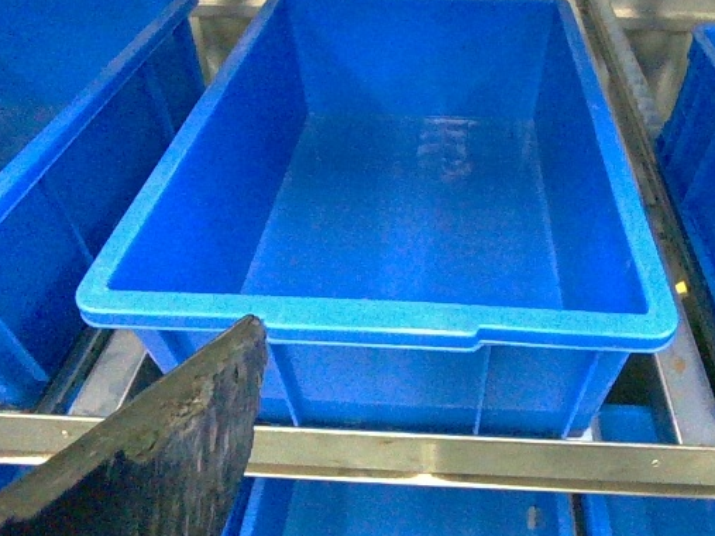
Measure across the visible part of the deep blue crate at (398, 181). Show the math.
Real span ~ 35.4 cm
Edges: (134, 203), (645, 220)
Span in the image = sqrt((645 - 134)**2 + (220 - 203)**2) = 511 px
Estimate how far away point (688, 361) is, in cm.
45.5
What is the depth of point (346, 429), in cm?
40.6
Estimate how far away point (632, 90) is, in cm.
76.0
